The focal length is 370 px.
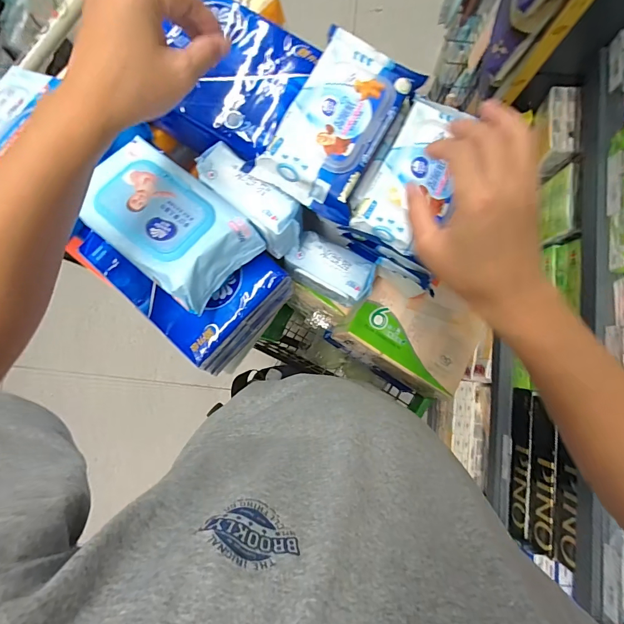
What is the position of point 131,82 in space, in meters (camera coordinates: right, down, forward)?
(-0.119, -0.151, 0.243)

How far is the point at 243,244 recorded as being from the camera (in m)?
0.388

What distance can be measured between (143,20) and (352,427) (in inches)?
12.92

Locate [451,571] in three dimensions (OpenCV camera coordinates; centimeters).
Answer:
(8.3, 15.4, 22.0)

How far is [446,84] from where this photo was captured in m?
1.087

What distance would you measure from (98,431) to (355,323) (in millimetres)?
1138

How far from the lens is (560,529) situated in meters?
0.714

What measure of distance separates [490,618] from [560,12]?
2.710 ft

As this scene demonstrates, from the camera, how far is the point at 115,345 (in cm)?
140.5

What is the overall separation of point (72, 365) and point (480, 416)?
1.408 metres

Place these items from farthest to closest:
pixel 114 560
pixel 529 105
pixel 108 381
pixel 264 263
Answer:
pixel 108 381, pixel 529 105, pixel 264 263, pixel 114 560

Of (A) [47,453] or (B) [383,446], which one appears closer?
(A) [47,453]

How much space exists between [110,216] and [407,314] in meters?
0.421

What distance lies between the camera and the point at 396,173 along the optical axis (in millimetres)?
373

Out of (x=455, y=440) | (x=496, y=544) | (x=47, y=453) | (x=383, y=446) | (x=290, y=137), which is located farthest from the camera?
(x=455, y=440)

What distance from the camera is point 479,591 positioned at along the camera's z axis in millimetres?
212

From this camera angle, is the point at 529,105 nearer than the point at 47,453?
No

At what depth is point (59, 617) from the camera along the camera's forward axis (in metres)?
0.131

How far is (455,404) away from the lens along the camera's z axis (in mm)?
1119

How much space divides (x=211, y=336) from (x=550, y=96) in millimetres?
874

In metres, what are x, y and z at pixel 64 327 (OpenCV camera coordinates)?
(-0.899, 0.056, 1.342)

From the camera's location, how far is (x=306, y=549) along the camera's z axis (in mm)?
192

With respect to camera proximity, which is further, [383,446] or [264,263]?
[264,263]
